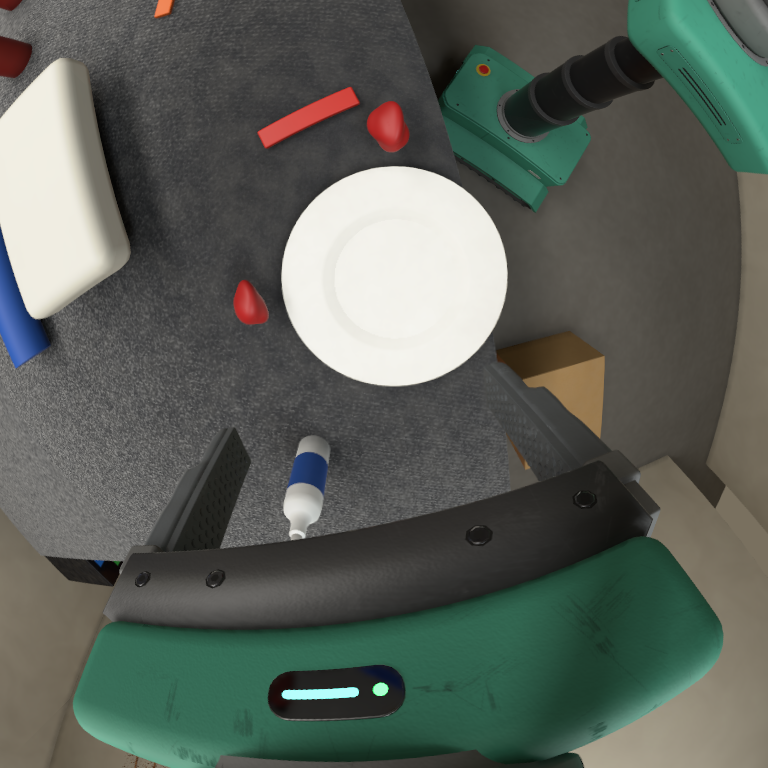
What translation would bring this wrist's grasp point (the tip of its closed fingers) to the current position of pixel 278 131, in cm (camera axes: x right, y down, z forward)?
(-13.9, -37.2, 24.9)

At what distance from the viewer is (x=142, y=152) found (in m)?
0.39

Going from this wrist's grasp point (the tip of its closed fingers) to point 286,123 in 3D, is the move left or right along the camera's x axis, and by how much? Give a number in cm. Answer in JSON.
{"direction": "left", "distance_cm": 12.8}

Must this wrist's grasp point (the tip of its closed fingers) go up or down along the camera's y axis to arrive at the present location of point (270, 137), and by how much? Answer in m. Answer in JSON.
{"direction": "up", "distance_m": 0.365}

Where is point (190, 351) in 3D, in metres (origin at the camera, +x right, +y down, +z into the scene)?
(-0.338, -0.057, 0.556)

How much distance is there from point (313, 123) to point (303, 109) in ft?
0.09

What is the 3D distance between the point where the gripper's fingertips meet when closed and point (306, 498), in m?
0.40

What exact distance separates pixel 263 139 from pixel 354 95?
143 millimetres

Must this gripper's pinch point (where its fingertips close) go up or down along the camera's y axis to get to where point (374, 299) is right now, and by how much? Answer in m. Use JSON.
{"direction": "up", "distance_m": 0.142}

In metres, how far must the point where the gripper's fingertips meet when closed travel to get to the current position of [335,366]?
0.42

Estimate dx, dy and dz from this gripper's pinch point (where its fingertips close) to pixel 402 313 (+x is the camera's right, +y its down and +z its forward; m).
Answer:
(0.039, -0.123, 0.387)

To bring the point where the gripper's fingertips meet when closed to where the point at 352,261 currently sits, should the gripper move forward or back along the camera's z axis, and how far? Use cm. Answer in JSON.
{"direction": "forward", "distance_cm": 34.8}

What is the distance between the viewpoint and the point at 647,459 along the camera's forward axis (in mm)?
1869

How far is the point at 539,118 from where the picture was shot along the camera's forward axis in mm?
710

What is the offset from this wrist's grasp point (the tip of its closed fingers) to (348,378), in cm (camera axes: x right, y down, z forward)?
(-4.9, -2.3, 43.9)

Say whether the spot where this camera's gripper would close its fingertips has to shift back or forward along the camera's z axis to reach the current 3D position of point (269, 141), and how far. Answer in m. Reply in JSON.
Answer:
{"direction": "forward", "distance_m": 0.255}

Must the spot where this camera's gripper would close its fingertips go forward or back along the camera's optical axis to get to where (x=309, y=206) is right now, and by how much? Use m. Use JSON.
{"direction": "forward", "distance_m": 0.297}

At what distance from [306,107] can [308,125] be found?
2.9cm

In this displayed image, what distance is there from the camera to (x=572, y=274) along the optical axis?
134.3 centimetres

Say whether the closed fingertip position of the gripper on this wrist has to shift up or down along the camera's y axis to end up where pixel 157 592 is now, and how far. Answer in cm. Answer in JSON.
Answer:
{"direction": "down", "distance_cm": 2.8}
